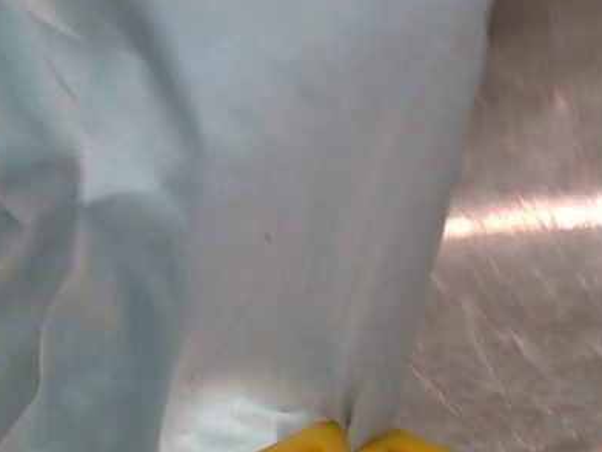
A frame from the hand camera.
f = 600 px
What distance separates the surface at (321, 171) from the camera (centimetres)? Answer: Roughly 18.0 centimetres.
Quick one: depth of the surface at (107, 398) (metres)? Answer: Roughly 0.213 metres.
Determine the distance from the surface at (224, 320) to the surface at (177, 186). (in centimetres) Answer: Roughly 4.7 centimetres.
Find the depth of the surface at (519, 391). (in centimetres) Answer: Roughly 20.1 centimetres.
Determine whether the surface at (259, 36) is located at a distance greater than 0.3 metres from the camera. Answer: No.
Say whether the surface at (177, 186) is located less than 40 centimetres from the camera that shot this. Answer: Yes.
